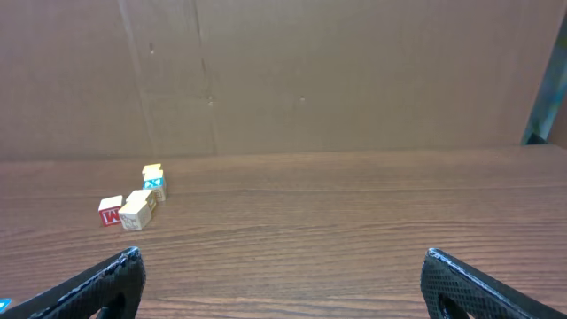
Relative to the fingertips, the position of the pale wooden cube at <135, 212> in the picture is higher.
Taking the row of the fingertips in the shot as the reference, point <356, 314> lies below it.
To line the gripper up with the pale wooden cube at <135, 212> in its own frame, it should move 208 millimeters to the left and 166 millimeters down.
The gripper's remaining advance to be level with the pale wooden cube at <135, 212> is 263 millimeters.
